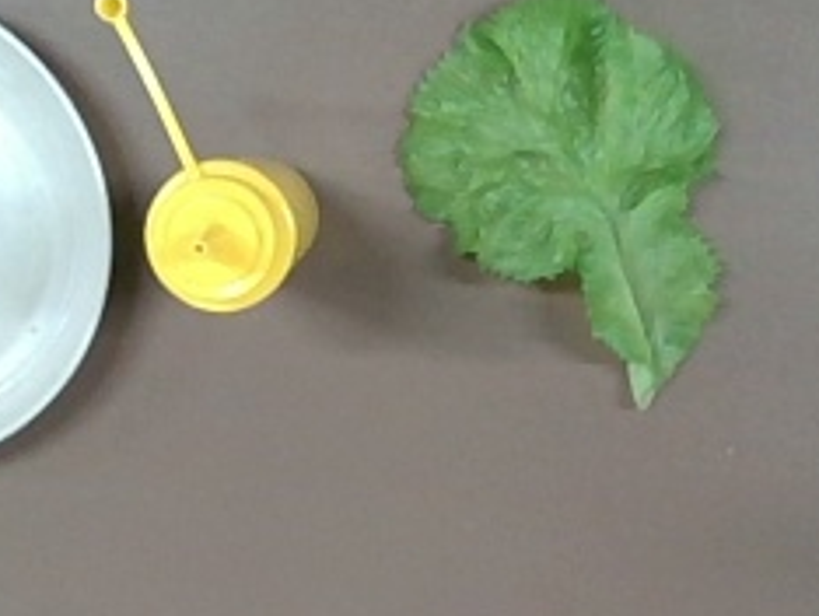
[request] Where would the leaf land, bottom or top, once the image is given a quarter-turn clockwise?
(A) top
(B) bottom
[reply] B
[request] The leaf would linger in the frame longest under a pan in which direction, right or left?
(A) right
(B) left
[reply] A
